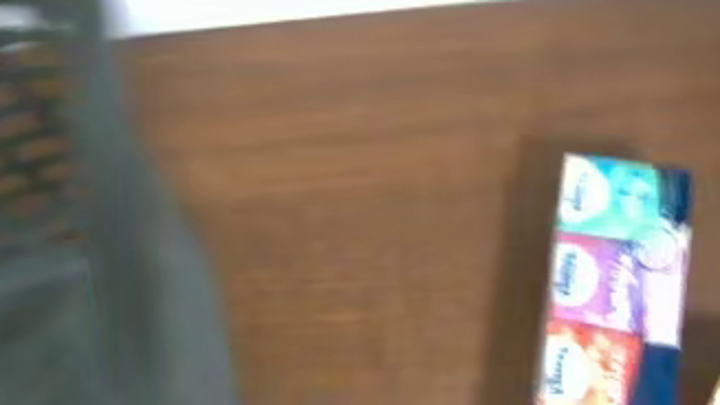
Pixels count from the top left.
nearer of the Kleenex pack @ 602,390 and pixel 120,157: Pixel 120,157
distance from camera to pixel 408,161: 51 centimeters
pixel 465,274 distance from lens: 47 centimeters
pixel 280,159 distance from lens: 52 centimeters
